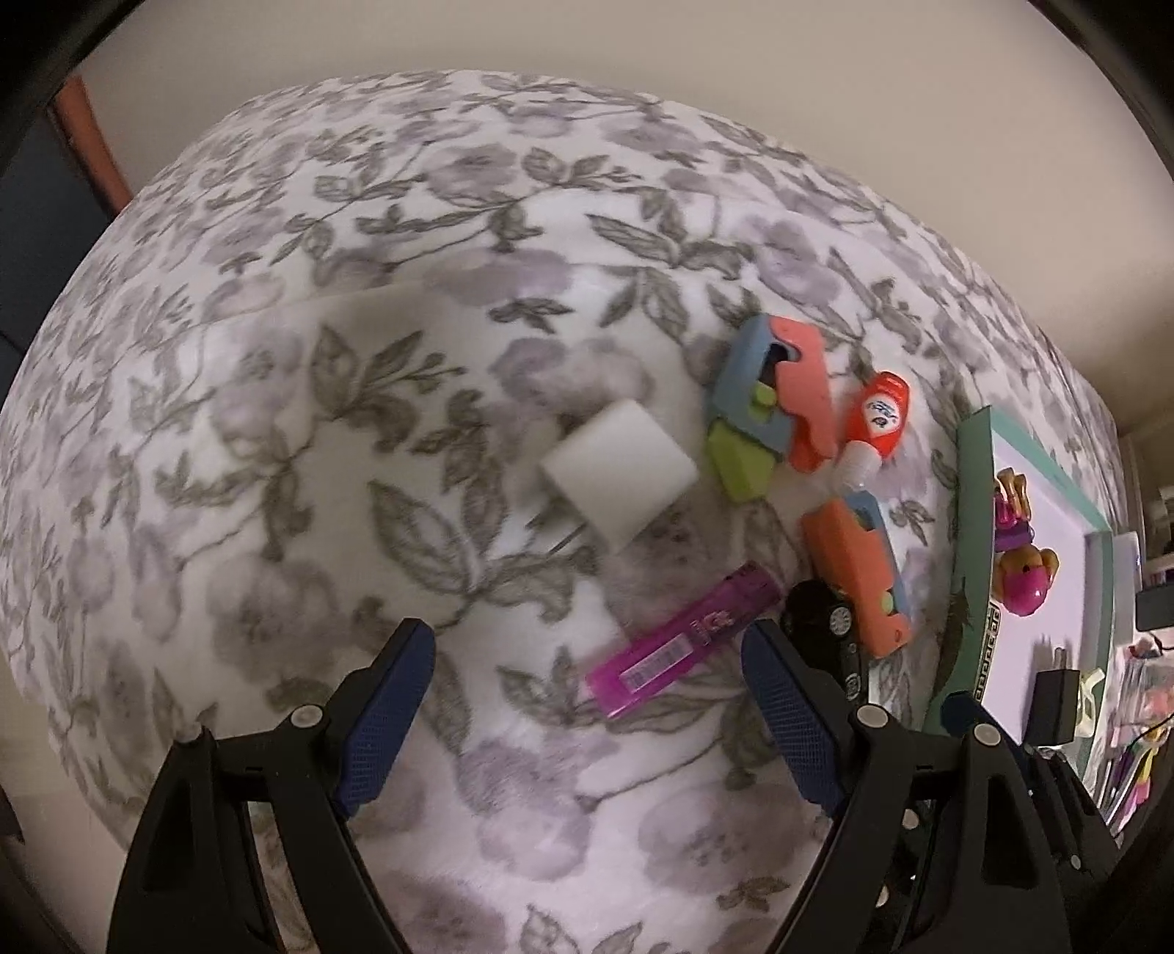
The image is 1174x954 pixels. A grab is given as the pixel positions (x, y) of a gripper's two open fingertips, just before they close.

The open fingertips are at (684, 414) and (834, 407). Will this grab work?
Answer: Yes

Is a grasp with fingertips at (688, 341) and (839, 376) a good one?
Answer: Yes

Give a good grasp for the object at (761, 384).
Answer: [[678, 407], [840, 410]]

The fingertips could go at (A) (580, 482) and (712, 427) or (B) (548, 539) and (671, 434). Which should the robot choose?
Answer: B

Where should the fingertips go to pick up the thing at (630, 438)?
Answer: [[537, 555], [680, 422]]

